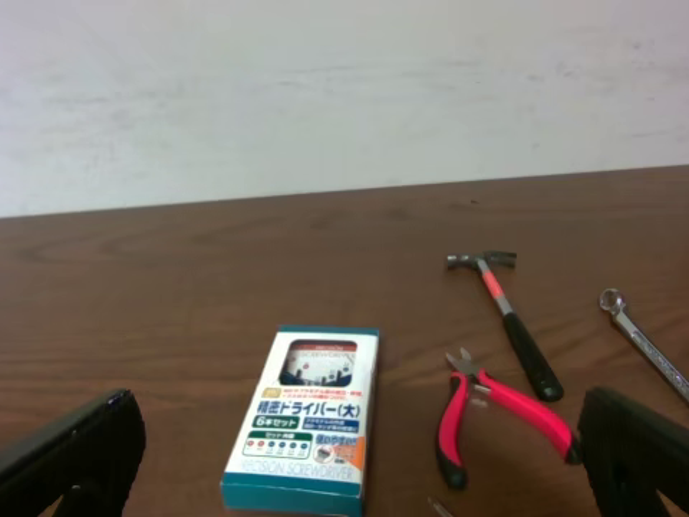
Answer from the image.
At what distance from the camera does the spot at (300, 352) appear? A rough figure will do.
approx. 33 cm
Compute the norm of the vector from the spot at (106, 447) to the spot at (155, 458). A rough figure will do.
approx. 23 cm
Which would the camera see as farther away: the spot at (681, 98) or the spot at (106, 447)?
the spot at (681, 98)
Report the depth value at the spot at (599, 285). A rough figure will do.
approx. 41 cm
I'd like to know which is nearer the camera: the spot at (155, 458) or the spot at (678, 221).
the spot at (155, 458)
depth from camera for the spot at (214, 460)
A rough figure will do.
approx. 28 cm
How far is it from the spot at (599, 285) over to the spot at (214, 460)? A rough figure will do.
approx. 35 cm
